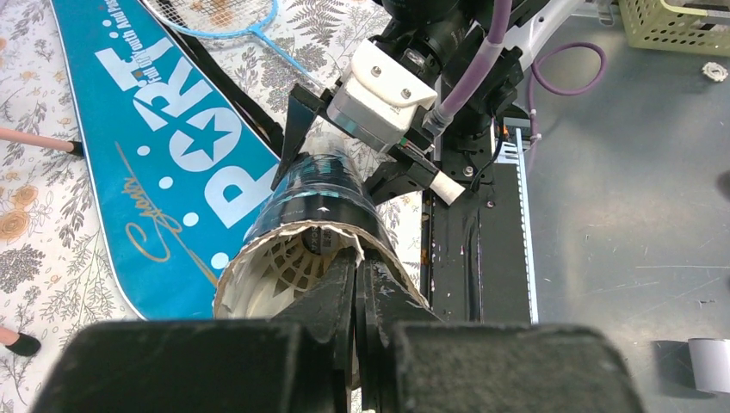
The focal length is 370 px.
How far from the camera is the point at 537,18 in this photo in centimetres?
38.4

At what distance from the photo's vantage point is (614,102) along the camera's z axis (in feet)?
1.877

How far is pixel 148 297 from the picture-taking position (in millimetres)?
419

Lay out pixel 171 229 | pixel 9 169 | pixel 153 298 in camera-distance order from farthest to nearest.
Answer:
pixel 9 169 > pixel 171 229 > pixel 153 298

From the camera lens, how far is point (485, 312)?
1.443 feet

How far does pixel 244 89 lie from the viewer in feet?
1.837

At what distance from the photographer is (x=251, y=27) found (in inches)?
23.03

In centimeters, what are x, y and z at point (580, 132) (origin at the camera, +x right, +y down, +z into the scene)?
(31.9, -11.7, 54.8)

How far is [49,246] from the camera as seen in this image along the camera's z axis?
45.5 cm

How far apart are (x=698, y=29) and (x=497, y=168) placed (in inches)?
15.93

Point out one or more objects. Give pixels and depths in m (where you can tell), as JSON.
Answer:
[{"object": "blue bag lettered SPORT", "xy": [164, 146], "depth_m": 0.505}, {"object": "grey roll", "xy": [708, 361], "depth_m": 0.408}, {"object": "green basket", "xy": [679, 21], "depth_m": 0.559}, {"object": "white shuttlecock", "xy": [288, 262]}, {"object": "tube", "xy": [318, 194], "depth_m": 0.149}]

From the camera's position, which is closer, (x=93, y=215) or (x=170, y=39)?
(x=93, y=215)

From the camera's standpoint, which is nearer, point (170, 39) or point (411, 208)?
point (411, 208)

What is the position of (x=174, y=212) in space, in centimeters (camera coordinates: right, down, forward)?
(-24.4, 0.2, 46.6)

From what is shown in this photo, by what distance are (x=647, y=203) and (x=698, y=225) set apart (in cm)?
6.9

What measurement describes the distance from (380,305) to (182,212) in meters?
0.447

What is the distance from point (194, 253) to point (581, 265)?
48.1cm

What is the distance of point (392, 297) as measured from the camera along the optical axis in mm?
94
